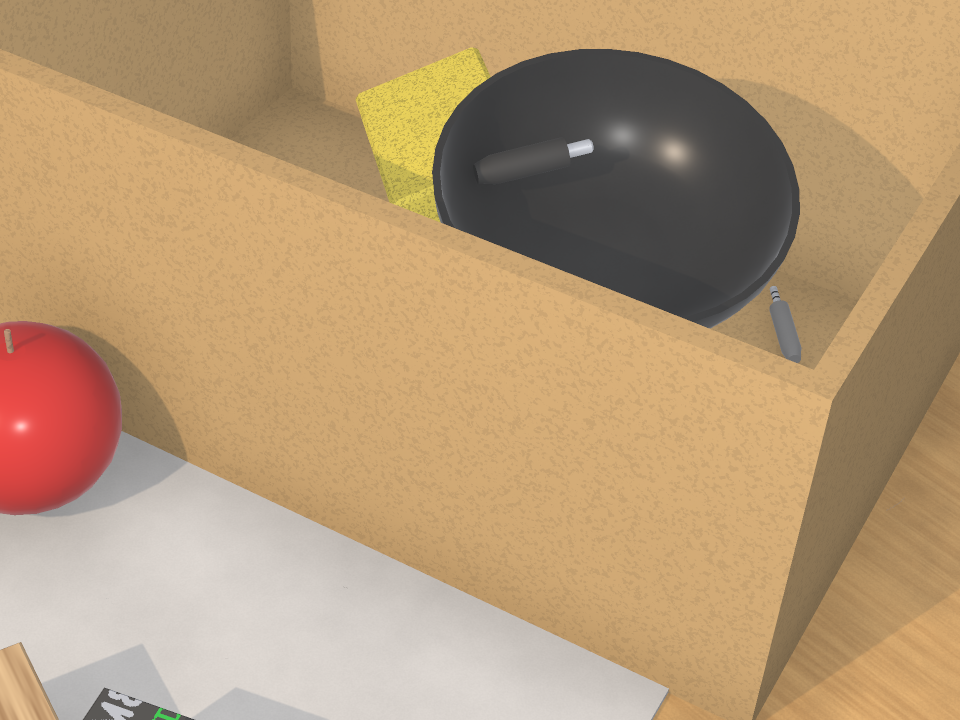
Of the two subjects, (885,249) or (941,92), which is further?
(885,249)

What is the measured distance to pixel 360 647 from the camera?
0.683m

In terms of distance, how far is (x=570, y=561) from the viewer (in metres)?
0.661

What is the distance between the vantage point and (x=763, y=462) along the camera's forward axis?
0.582 m

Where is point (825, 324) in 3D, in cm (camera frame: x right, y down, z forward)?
(15.9, -1.6, 83.3)

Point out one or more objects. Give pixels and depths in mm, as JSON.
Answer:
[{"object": "bowl", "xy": [645, 187], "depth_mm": 738}]

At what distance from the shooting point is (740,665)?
2.124 ft

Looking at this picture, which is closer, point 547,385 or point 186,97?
point 547,385

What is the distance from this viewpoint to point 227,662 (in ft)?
2.216

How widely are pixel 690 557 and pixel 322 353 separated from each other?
6.03 inches

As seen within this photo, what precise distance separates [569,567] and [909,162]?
256 millimetres

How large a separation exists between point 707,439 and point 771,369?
40 mm

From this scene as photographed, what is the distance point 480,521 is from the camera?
2.212 feet

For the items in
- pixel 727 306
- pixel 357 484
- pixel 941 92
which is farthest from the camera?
pixel 941 92

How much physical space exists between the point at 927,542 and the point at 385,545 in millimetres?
222

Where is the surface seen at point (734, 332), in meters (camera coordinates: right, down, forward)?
(0.116, -0.013, 0.825)

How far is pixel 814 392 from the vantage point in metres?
0.554

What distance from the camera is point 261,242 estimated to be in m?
0.643
